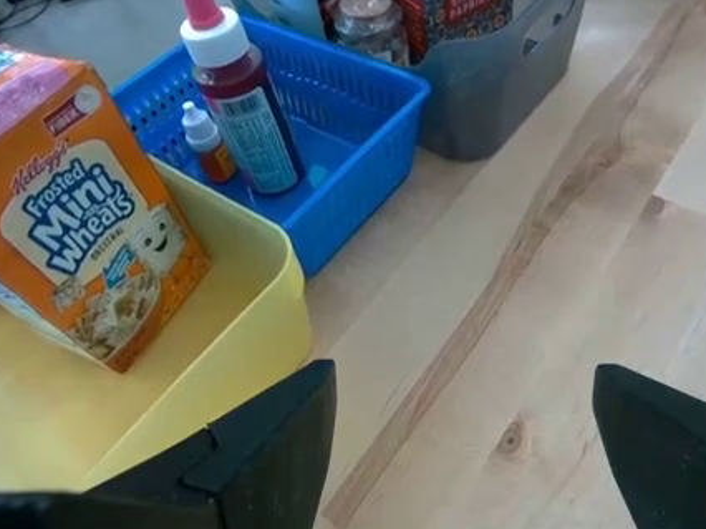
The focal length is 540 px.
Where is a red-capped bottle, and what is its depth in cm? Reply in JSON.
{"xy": [231, 75], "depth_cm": 24.7}
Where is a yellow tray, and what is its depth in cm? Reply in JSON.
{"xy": [45, 423], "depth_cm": 24.5}
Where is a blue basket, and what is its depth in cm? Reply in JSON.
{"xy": [352, 100], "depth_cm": 29.8}
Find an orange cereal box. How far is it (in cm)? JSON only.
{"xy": [27, 199], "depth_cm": 18.4}
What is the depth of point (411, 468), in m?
0.220
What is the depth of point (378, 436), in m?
0.228
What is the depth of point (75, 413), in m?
0.247
